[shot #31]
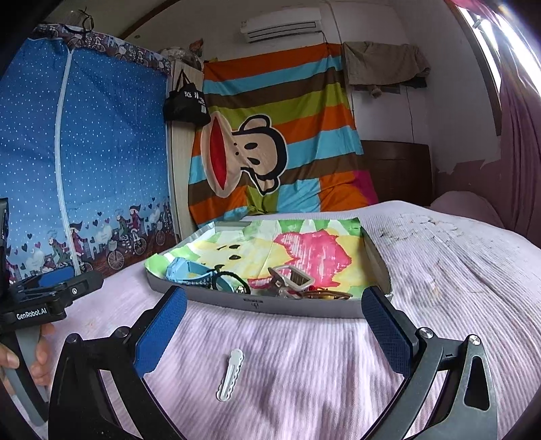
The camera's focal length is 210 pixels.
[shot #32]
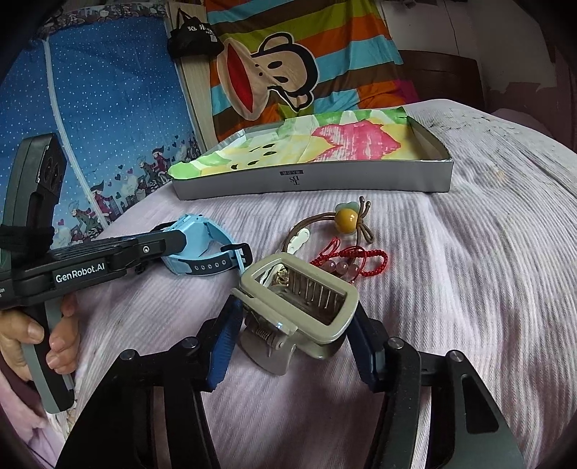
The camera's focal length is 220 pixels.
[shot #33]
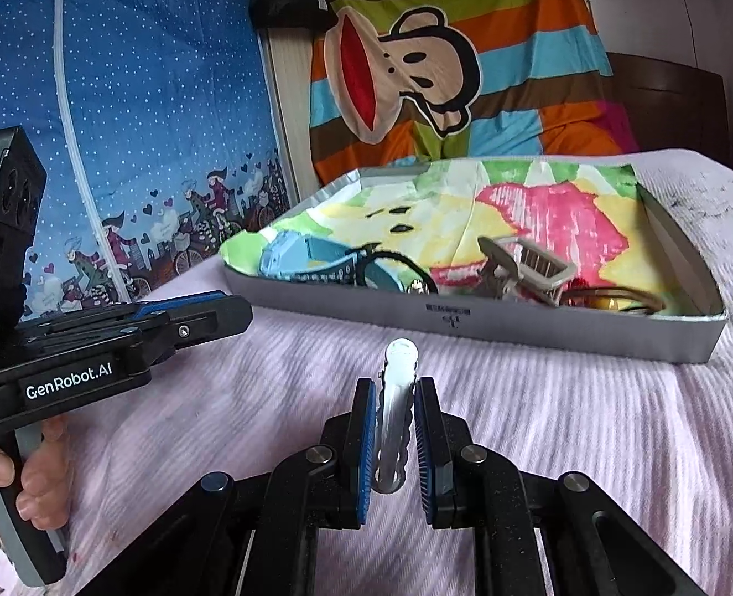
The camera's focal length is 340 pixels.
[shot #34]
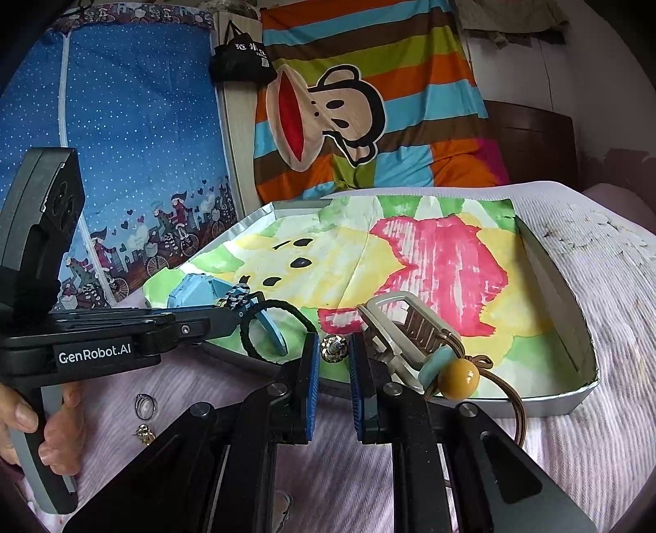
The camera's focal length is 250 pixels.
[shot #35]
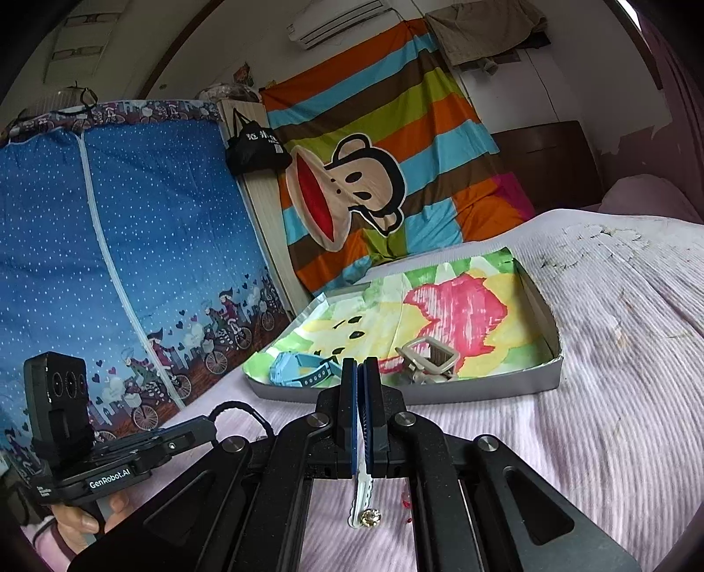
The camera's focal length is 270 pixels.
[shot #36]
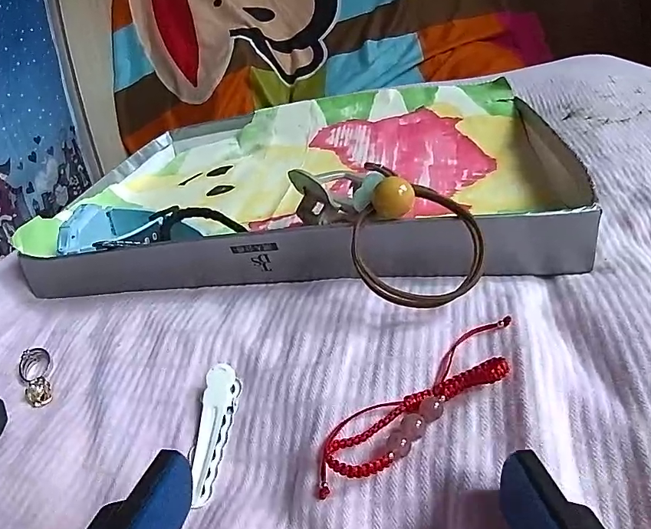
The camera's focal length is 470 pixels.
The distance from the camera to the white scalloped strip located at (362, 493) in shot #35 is 6.4 in.
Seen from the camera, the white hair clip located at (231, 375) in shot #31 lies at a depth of 6.1 in.
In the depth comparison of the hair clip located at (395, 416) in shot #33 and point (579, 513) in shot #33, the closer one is point (579, 513) in shot #33.
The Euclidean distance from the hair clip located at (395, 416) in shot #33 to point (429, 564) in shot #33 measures 2.3 in.
